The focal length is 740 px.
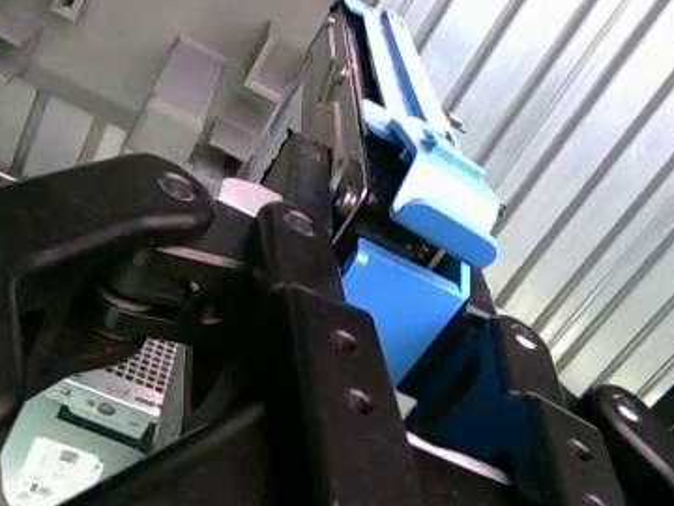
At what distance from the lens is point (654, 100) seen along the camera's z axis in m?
0.50

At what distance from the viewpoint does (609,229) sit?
0.54 metres

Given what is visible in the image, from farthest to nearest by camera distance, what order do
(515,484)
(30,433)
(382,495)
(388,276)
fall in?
(30,433) > (388,276) > (515,484) > (382,495)

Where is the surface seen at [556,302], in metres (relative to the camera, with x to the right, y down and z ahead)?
(0.168, 0.038, 0.572)

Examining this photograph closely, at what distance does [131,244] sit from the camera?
0.10 meters

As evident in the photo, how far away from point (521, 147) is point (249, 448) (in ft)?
1.51

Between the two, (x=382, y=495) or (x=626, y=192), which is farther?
(x=626, y=192)

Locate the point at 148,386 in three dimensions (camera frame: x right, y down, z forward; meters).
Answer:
(-0.105, 0.075, 0.409)

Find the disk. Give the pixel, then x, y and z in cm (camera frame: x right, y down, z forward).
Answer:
[435, 190], at (1.8, -1.1, 13.5)

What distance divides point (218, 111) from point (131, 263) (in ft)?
1.28

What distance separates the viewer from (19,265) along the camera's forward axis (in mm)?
81

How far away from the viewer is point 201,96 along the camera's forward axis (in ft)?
1.25

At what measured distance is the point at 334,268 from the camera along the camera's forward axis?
0.11 meters

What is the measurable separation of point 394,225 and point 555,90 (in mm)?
392

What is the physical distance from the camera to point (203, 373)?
4.39 inches

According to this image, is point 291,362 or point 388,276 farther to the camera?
point 388,276

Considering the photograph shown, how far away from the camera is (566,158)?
51.5cm

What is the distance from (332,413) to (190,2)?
415 millimetres
